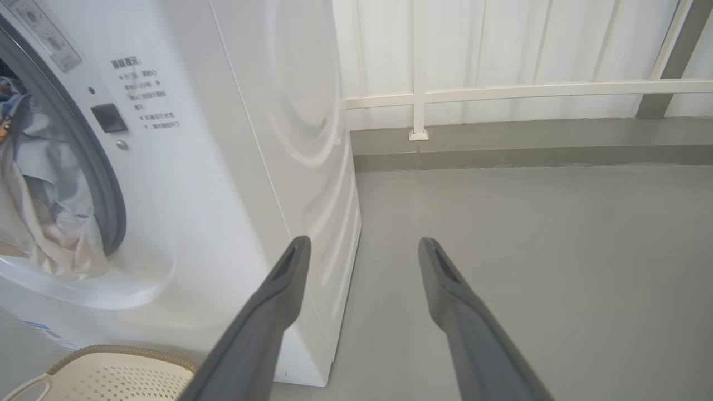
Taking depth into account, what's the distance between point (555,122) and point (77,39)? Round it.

Roughly 1.34 m

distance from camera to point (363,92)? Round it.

Roughly 1.05 m

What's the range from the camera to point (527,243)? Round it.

Roughly 0.67 m

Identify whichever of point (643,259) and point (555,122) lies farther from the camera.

Point (555,122)

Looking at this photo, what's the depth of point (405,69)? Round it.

Roughly 0.98 m

